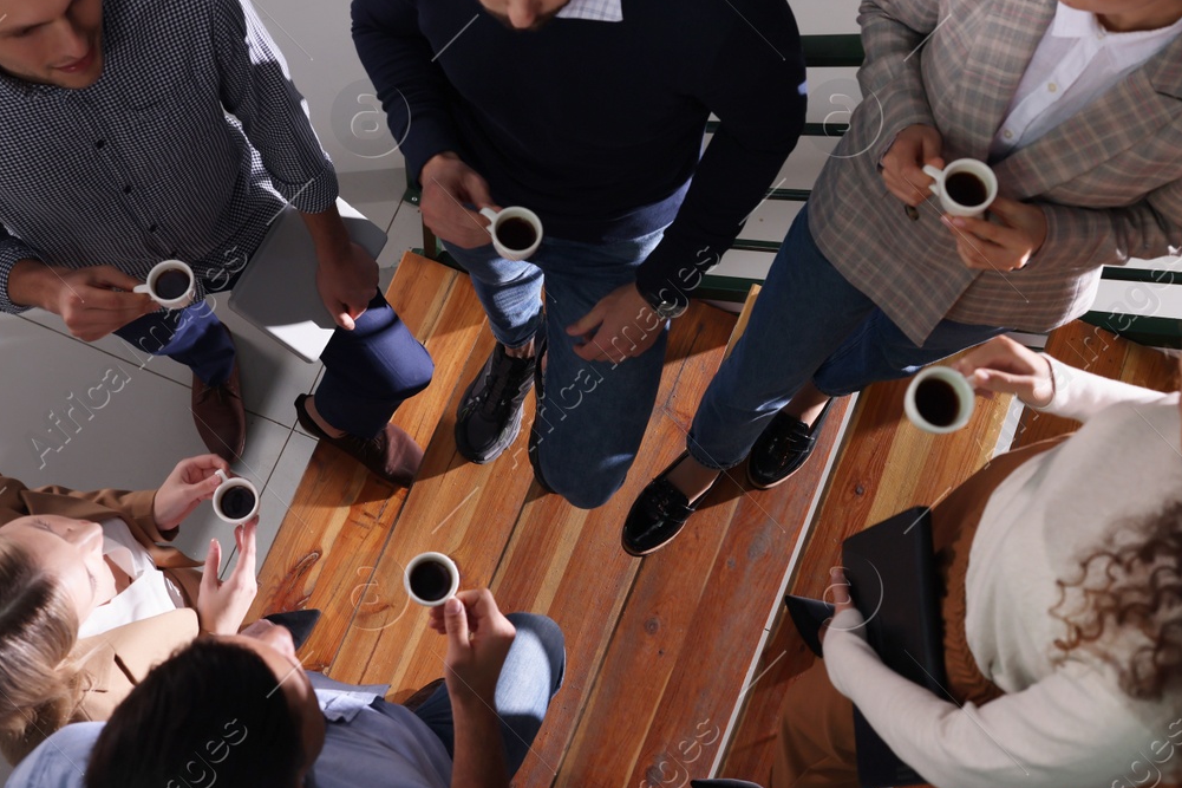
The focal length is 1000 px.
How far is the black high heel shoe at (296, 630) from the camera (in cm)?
237.1
